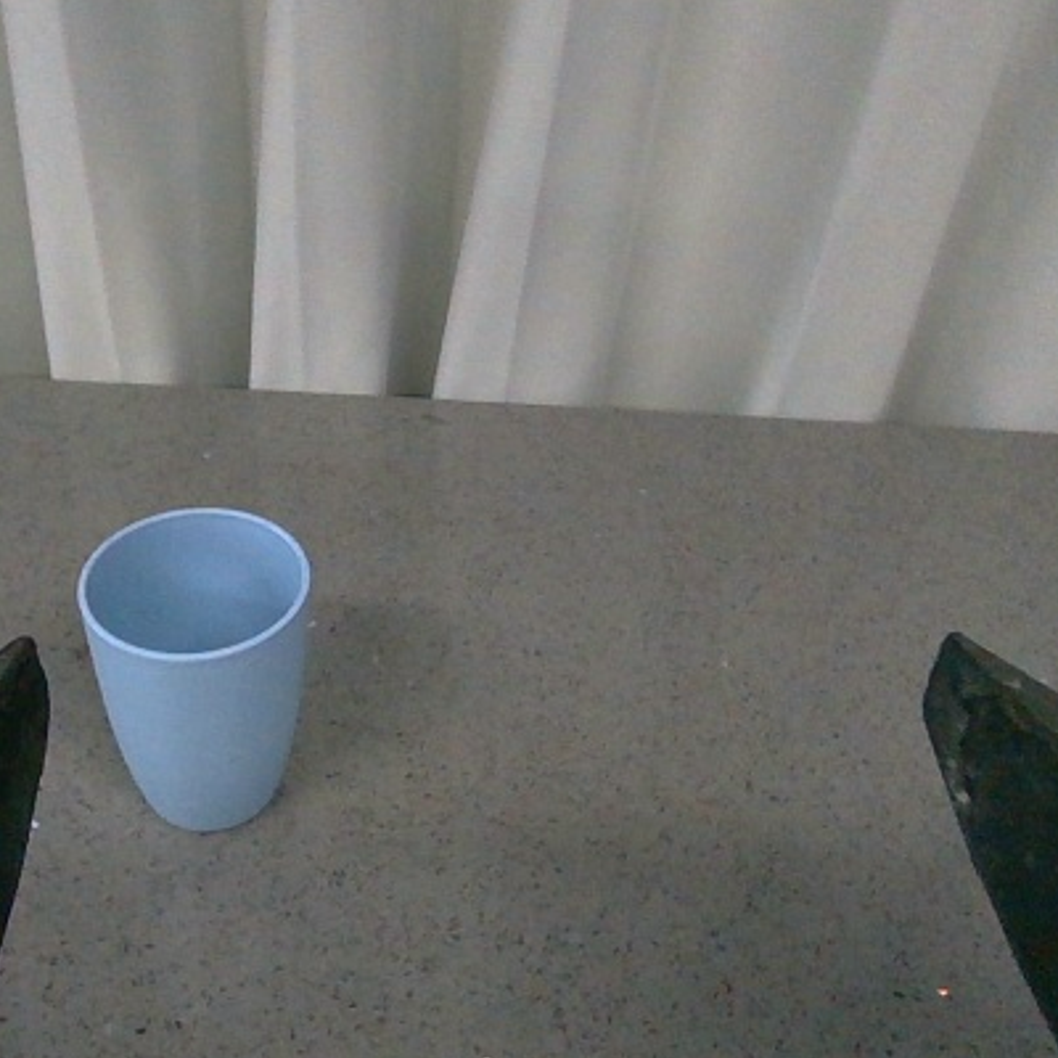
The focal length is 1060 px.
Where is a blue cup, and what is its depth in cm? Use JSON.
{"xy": [194, 596], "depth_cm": 40.9}
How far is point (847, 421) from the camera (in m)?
0.671
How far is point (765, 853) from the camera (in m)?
0.394
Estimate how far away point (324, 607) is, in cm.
50.9
